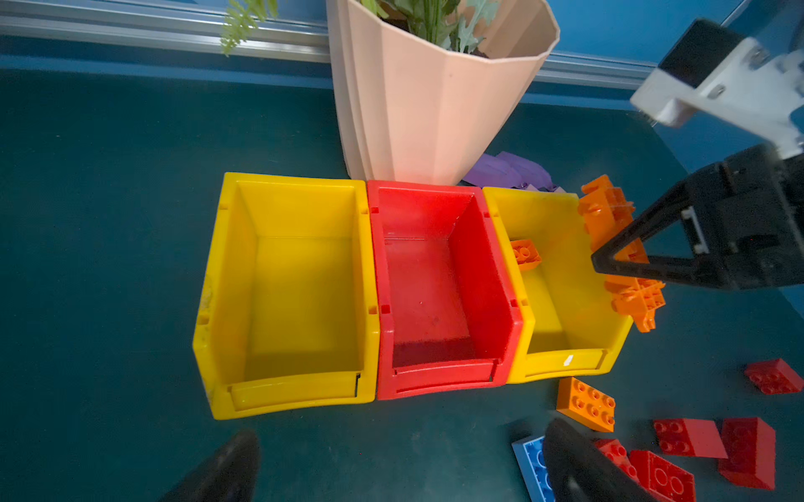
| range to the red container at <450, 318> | 12.0 inches |
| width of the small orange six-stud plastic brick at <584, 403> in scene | 1.4 inches |
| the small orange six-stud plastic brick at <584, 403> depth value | 10.9 inches |
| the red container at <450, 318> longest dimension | 7.0 inches |
